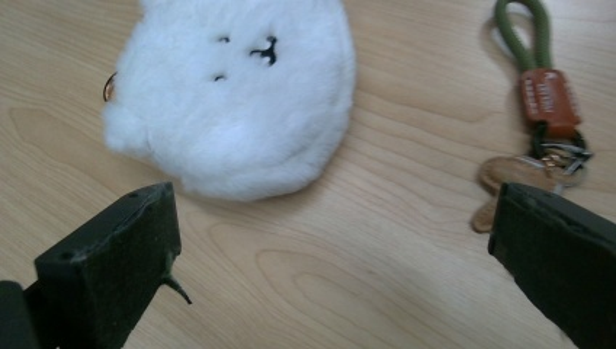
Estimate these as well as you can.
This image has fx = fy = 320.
the white plush pouch at column 233, row 93 distance from lens - 16 centimeters
farther target (the green-looped keychain at column 545, row 93, point column 419, row 34) - Point column 419, row 34
nearer the camera, point column 166, row 13 or point column 217, row 290 - Point column 217, row 290
